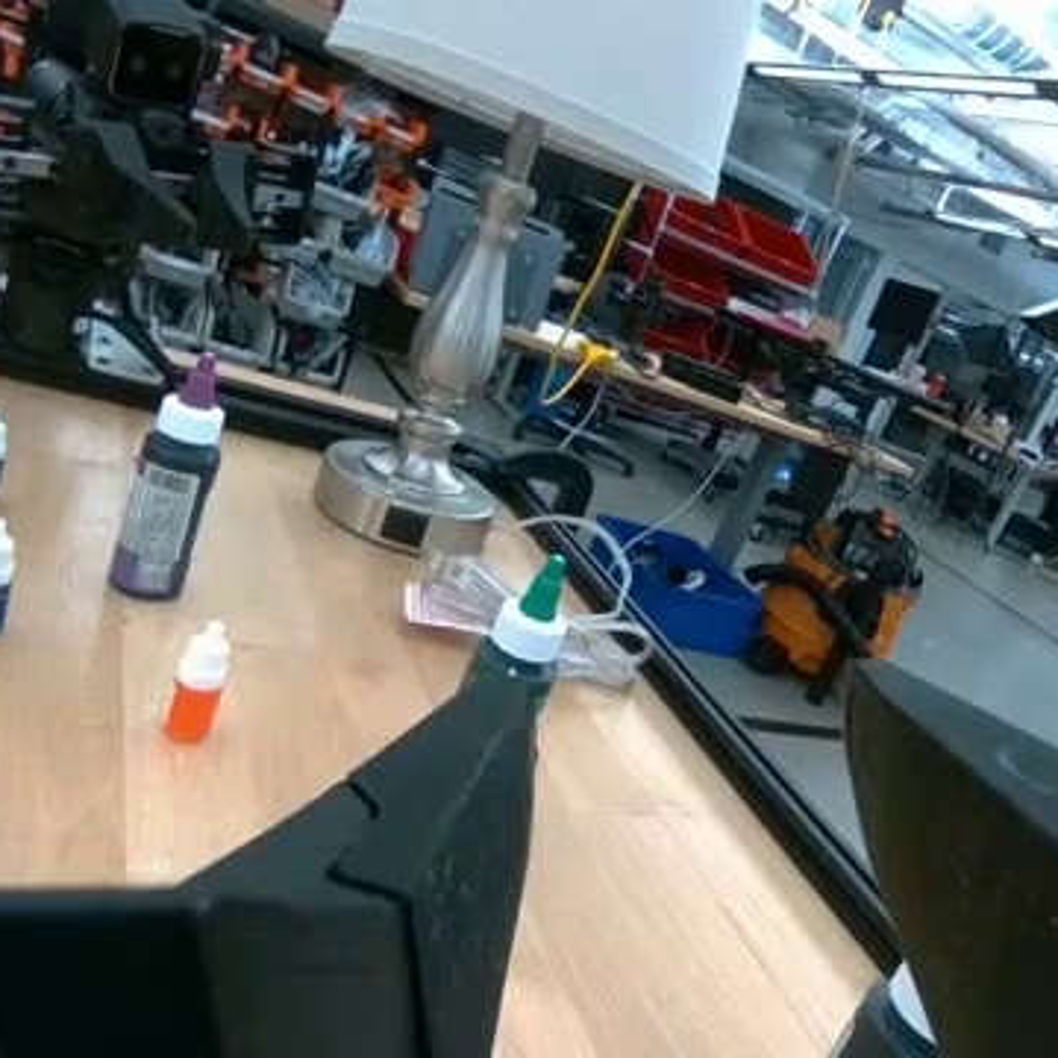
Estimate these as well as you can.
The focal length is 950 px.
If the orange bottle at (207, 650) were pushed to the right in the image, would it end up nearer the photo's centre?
Yes
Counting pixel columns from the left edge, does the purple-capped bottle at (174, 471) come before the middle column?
Yes
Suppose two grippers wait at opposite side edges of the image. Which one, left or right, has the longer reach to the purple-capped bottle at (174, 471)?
Right
